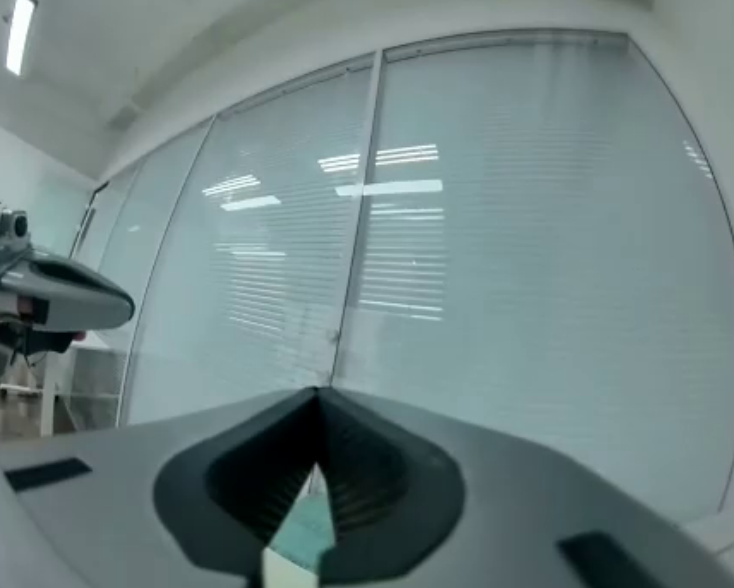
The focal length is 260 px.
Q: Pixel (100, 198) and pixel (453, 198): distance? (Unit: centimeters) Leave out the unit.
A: 375.8
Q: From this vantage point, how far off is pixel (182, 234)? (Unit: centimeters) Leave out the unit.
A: 103.3
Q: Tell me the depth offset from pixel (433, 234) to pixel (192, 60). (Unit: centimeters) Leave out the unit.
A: 97.5
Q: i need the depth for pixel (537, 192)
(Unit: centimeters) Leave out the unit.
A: 59.9
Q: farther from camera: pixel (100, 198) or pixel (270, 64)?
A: pixel (100, 198)
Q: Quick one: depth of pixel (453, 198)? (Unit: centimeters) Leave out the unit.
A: 66.9
